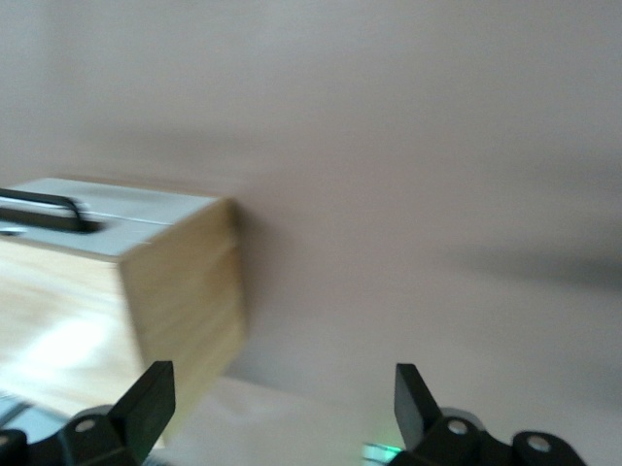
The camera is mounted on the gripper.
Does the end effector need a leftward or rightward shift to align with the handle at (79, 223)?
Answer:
Left.
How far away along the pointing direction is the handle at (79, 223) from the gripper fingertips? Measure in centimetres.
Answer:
Roughly 25.2 cm.
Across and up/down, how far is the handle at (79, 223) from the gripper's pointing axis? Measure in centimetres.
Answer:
Left: 24.2 cm, up: 4.3 cm.
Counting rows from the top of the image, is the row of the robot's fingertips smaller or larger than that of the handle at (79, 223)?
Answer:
Larger.
